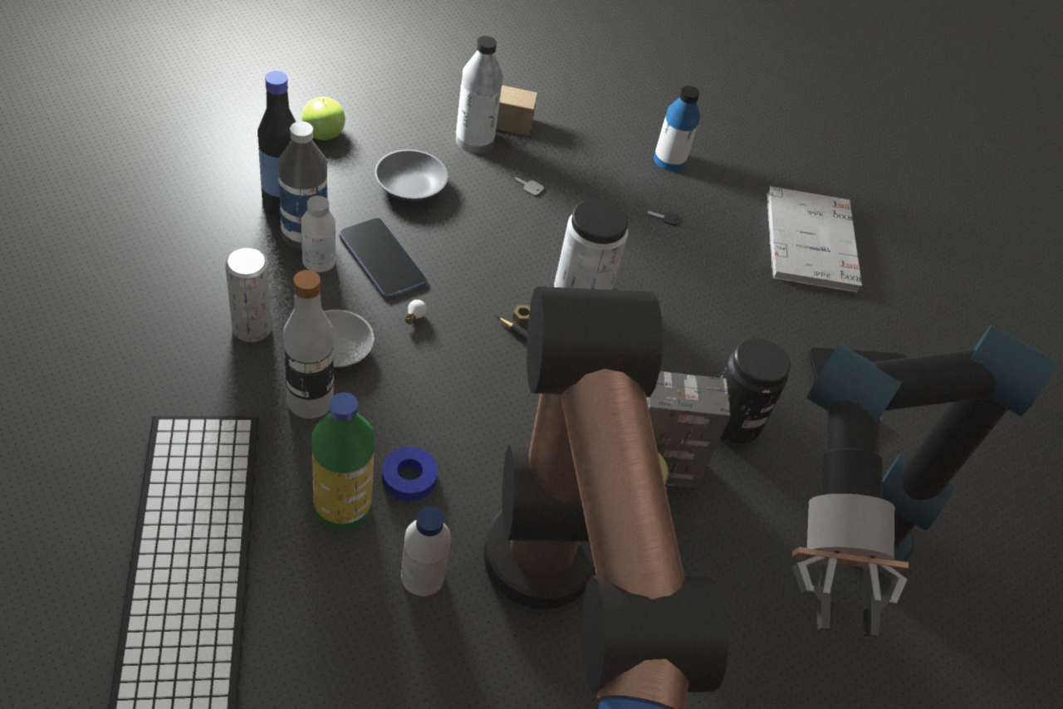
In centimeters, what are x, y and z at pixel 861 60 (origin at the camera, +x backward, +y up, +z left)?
(-213.0, 57.4, -64.4)

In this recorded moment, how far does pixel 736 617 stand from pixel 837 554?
12.13 inches

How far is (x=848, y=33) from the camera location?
218.5cm

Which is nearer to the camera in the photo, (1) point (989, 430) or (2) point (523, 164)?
(1) point (989, 430)

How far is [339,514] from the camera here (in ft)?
4.235

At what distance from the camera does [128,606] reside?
1.206 meters

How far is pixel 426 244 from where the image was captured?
1.646m

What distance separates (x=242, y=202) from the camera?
164.8 cm

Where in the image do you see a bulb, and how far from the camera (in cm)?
(415, 310), 153.0 cm

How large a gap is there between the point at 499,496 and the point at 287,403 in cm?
30.2

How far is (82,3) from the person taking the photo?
190.4cm

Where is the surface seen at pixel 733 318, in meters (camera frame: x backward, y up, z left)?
(-1.636, 0.054, -0.303)

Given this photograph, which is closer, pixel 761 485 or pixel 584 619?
pixel 584 619

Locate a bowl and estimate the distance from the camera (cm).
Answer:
(411, 174), 173.4 cm

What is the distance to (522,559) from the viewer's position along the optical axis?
1.273 metres

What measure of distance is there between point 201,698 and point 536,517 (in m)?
0.401

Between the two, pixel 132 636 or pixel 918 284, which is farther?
pixel 918 284

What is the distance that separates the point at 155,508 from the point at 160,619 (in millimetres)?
144

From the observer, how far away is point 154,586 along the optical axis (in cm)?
122.2
